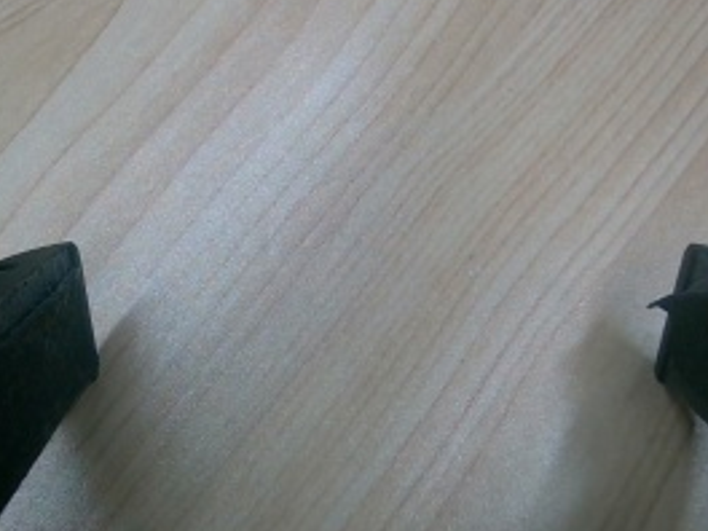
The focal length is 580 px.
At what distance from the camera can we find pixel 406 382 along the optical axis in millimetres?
97

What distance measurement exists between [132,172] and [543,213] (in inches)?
3.05

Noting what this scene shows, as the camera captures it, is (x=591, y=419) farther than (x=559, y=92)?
No

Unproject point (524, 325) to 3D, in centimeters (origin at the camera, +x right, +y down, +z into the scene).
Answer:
(2.9, 1.0, 10.1)

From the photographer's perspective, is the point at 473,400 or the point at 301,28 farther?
the point at 301,28

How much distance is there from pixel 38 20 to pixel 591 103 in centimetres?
11.7

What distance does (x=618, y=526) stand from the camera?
0.09 m

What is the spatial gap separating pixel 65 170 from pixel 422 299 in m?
0.07

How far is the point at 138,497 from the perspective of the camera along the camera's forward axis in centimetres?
8.8

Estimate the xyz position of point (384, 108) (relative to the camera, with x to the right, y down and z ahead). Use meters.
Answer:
(0.006, -0.031, 0.117)

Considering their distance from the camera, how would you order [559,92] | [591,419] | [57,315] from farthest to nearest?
[559,92]
[591,419]
[57,315]

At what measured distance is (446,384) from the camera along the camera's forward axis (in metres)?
0.10

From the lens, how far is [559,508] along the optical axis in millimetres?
90

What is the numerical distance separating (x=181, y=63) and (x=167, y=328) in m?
0.06

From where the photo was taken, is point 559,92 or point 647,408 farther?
point 559,92

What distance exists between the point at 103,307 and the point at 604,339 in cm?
8.7

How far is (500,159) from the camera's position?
0.11m

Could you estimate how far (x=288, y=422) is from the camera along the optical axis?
9.3 centimetres

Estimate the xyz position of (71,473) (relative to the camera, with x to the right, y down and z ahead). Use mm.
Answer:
(-45, 33, 89)

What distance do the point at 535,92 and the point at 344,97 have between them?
0.127ft

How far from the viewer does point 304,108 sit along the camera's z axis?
116mm

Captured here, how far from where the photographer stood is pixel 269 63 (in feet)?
0.40

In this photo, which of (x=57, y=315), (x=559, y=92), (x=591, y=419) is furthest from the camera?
(x=559, y=92)
